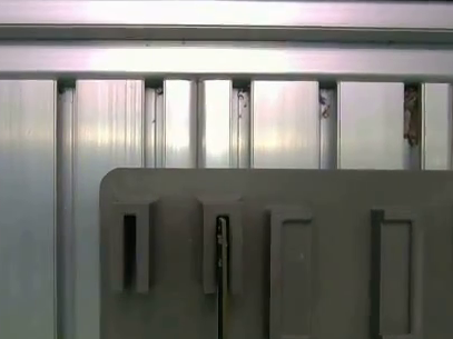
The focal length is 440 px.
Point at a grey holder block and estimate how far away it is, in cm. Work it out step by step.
Location: (395, 230)
Endpoints: (372, 277), (422, 277)
Size in pixels = 422 - 372 = 50 px
True size ≈ 2.0 cm
Distance from the camera = focal length × true size / size in pixels = 440 × 2.0 / 50 = 17.6 cm
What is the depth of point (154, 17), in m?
0.198
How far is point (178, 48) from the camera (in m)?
0.201
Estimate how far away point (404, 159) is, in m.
0.203
